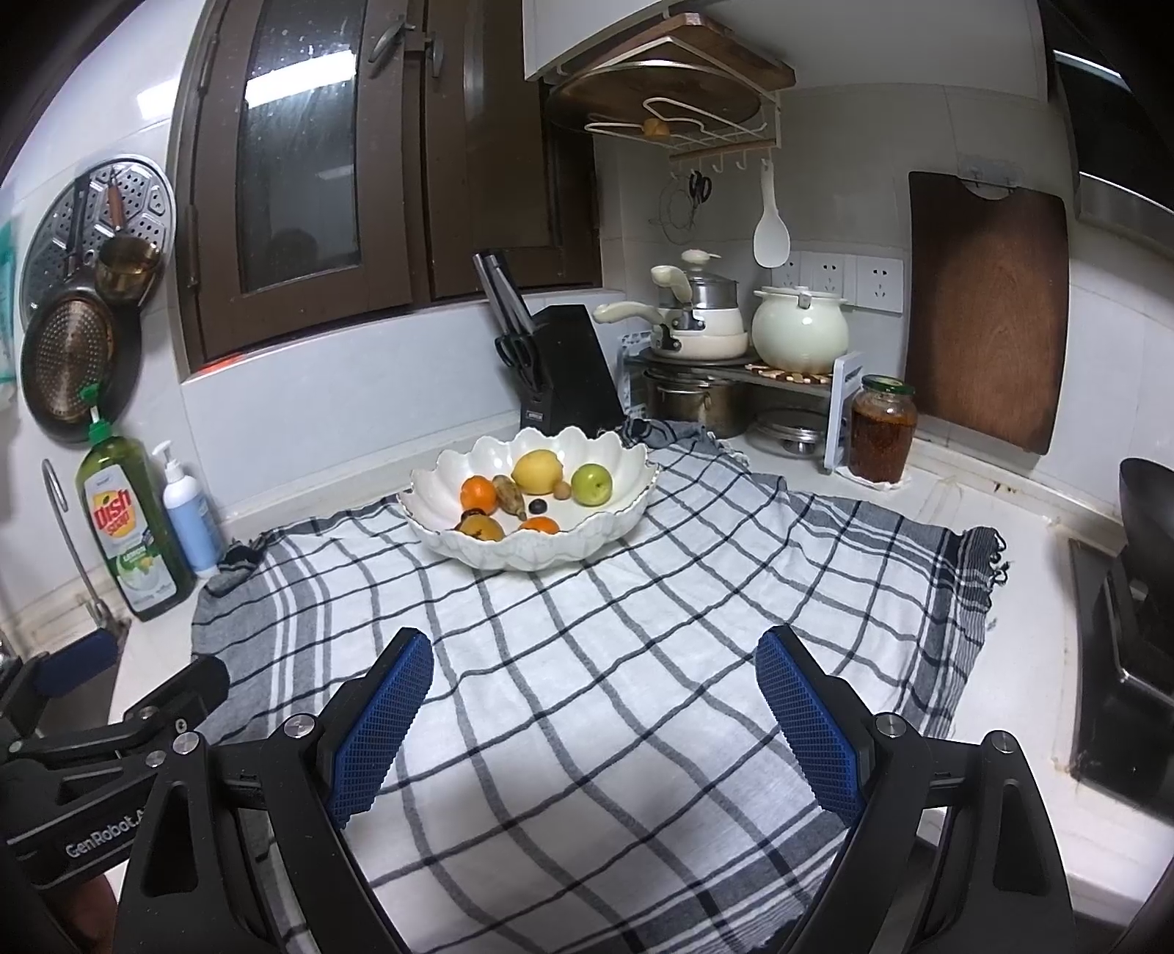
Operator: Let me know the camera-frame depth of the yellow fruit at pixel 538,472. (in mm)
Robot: Around 553 mm
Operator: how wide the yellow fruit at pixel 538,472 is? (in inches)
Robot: Around 2.4 in
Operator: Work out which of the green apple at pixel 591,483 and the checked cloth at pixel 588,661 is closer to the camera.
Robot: The checked cloth
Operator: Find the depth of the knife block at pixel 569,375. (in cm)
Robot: Around 65.4 cm
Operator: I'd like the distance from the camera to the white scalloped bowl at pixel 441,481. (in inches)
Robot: Around 21.4 in
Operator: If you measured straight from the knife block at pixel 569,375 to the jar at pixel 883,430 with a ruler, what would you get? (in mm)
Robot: Around 461 mm
